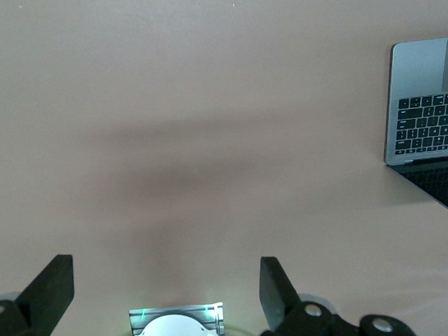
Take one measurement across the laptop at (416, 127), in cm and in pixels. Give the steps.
True span ≈ 22.9 cm
Opposite edges: (416, 41), (416, 184)
Apparent span = 184 - 41 = 143 px
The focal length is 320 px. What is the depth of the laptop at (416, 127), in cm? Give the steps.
Distance from the camera = focal length * true span / apparent span = 320 * 22.9 / 143 = 51.2 cm
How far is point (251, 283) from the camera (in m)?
0.628
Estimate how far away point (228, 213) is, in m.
0.584
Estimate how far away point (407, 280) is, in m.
0.632
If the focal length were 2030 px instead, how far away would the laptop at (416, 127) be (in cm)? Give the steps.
Distance from the camera = focal length * true span / apparent span = 2030 * 22.9 / 143 = 325.1 cm
